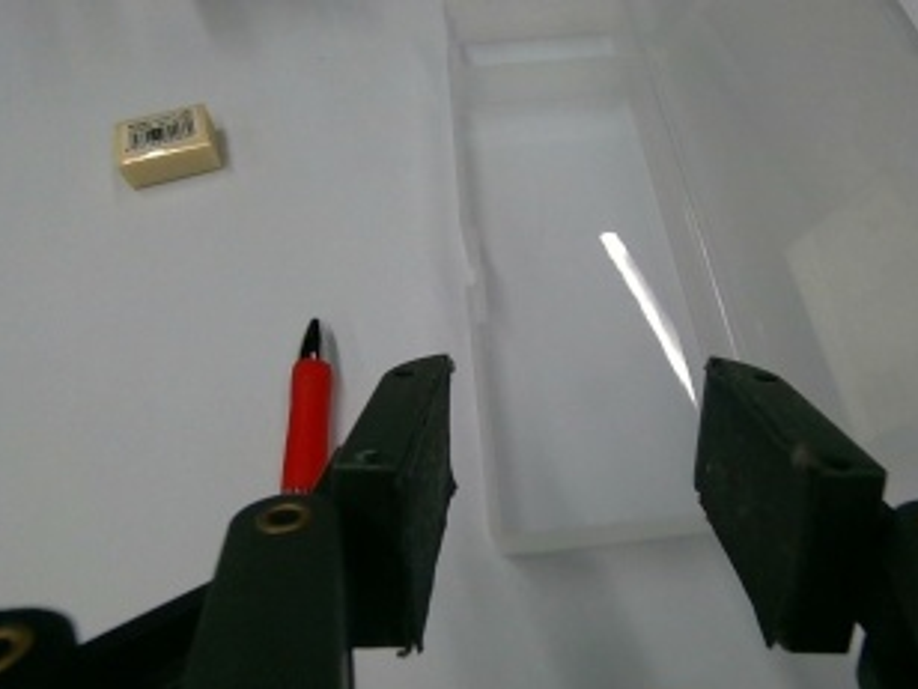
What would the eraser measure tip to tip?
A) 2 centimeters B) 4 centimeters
B
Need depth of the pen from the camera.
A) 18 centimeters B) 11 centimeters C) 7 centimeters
A
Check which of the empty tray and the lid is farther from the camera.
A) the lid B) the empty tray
B
